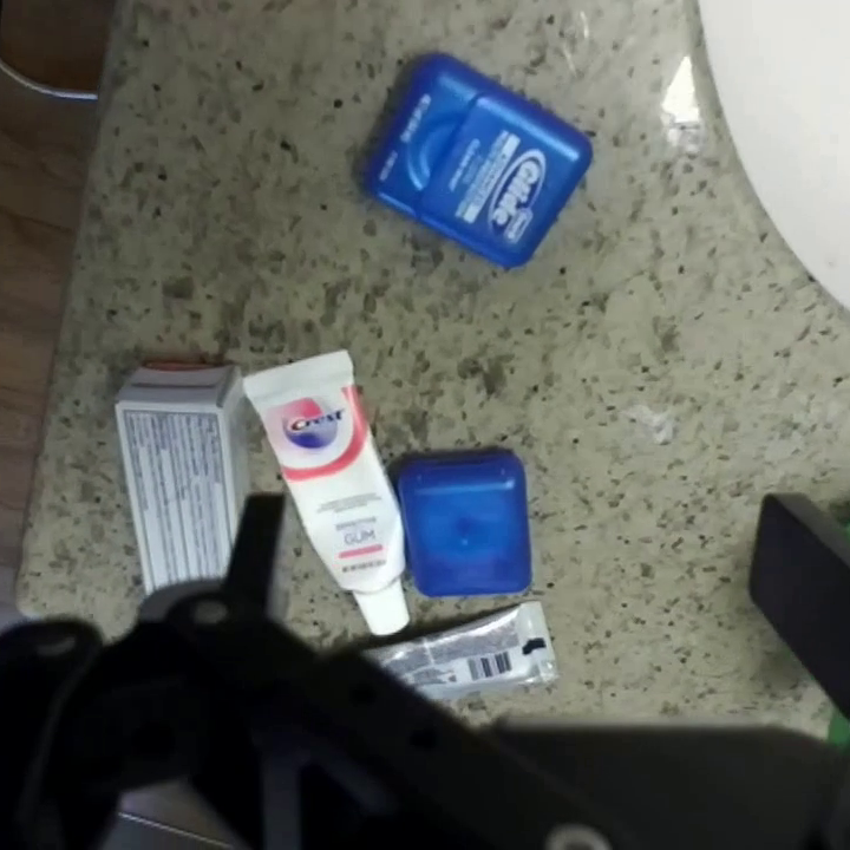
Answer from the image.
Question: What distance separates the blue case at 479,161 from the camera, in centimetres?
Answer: ~22.7 cm.

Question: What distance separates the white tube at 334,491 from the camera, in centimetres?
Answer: ~29.4 cm.

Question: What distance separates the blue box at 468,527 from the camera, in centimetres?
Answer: ~28.4 cm.

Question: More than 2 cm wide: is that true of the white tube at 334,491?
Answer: Yep.

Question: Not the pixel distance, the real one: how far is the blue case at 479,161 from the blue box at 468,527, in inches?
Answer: ~4.6 in.

